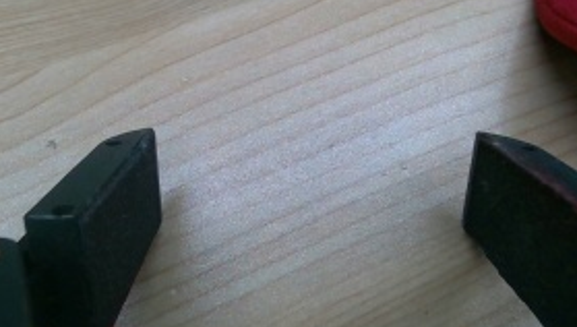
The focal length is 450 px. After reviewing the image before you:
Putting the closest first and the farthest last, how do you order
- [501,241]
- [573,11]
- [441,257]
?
[501,241]
[441,257]
[573,11]

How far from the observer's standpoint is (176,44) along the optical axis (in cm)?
12.8

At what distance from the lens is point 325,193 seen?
4.34 inches

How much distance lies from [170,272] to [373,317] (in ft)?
0.15

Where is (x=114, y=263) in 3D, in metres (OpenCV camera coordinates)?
(-0.027, 0.016, 0.070)

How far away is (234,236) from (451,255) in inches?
1.97

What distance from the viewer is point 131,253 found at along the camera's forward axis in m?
0.08

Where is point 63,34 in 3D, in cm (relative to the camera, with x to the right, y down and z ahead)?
(-6.7, -3.9, 12.8)

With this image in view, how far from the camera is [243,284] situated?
0.10 metres

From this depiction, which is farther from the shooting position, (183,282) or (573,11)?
(573,11)

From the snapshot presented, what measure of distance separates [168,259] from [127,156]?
35 millimetres

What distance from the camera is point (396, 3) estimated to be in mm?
137

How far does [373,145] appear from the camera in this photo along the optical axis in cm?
11.6

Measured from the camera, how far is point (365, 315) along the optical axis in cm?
9.9

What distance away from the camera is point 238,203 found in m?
0.11

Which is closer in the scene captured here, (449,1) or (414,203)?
(414,203)

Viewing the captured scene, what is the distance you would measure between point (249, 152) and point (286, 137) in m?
0.01

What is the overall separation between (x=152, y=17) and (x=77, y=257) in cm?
9.1

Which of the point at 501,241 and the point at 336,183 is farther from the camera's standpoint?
the point at 336,183

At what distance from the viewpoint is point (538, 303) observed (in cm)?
7.5

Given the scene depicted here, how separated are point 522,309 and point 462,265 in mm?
15

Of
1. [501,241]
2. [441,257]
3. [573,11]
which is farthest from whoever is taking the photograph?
[573,11]

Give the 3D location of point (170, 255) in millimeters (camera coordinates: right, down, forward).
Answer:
(-27, 21, 102)
